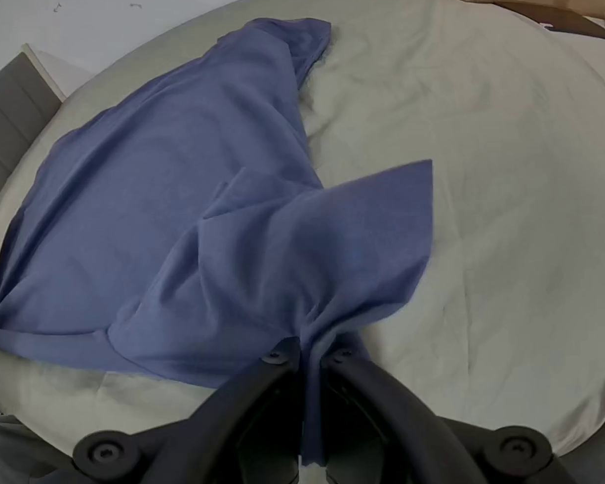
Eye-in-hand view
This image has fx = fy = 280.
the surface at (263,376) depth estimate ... 7.9 centimetres
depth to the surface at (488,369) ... 11.4 centimetres
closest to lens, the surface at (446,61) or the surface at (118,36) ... The surface at (446,61)
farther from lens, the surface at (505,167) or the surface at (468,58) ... The surface at (468,58)
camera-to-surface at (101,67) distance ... 86.6 centimetres
